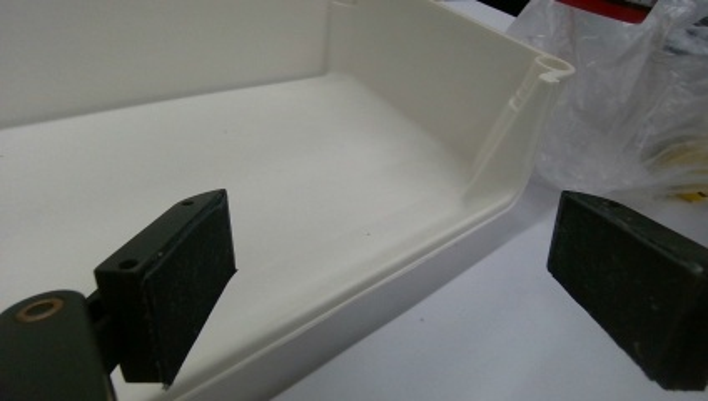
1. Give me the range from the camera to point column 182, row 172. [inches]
7.7 in.
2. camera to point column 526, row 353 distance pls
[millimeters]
152 mm.
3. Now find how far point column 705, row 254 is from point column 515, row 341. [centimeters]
10.3 cm.
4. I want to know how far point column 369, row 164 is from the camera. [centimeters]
22.4 cm.
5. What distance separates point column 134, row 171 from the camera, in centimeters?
18.9 cm.
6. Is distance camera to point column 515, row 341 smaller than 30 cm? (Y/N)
Y.
